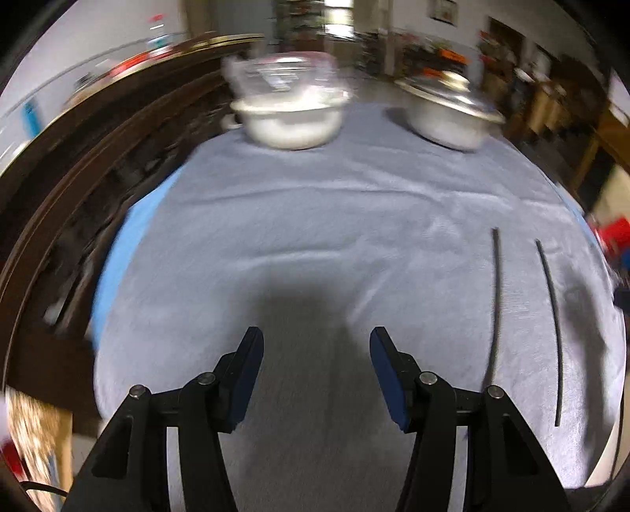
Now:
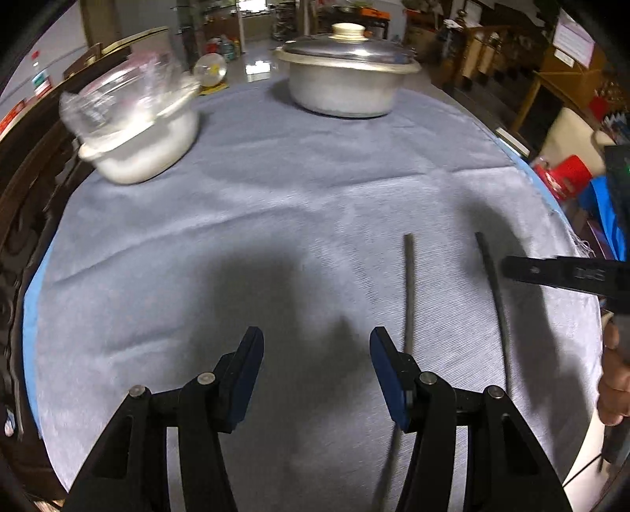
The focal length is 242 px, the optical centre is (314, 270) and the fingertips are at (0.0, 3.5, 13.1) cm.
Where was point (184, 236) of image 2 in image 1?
[342, 191]
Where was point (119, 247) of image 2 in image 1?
[272, 187]
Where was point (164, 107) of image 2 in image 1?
[332, 98]
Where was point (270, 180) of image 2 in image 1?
[403, 174]
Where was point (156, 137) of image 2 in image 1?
[316, 118]
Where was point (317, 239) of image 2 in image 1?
[439, 215]
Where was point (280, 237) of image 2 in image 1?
[416, 209]
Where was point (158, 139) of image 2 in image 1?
[317, 120]
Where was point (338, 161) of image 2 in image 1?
[447, 175]
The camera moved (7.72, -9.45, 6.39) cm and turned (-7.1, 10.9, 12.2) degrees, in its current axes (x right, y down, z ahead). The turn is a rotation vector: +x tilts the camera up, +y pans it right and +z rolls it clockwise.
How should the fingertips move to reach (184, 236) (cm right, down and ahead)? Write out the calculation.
Same point in image 1: (342, 191)
Lens distortion: too large to triangulate
Depth by eye ≈ 20.0 cm
Right of the camera ≈ -12.1 cm
Down from the camera ≈ -3.2 cm
From the fingertips = (right, down, depth) - fingertips = (-12.1, -3.2, 20.0) - (0.0, 3.5, 13.1) = (-12.1, -6.7, 6.9) cm
Is that point where the fingertips would close? no
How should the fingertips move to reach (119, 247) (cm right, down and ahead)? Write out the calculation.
Same point in image 1: (272, 187)
Lens distortion: large, but it has little effect on this depth
With the camera's turn undone = (272, 187) rotated by (7.1, -10.9, -12.2) degrees = (197, 163)
Shift in y = 163 - 247 = -84 px
Pixels from centre = 163 - 270 = -107 px
Depth = (focal length × move down - pixels from centre × move ahead) / shift = (242 × (-9.45) - (-107) × 6.39) / (-84) = (-2286.9 - (-683.73)) / (-84) = -1603.17 / (-84) = 19.1 cm
Right of the camera ≈ -20.3 cm
Down from the camera ≈ -2.5 cm
From the fingertips = (right, down, depth) - fingertips = (-20.3, -2.5, 19.1) - (0.0, 3.5, 13.1) = (-20.3, -6.0, 6.0) cm
Is that point where the fingertips would close? no
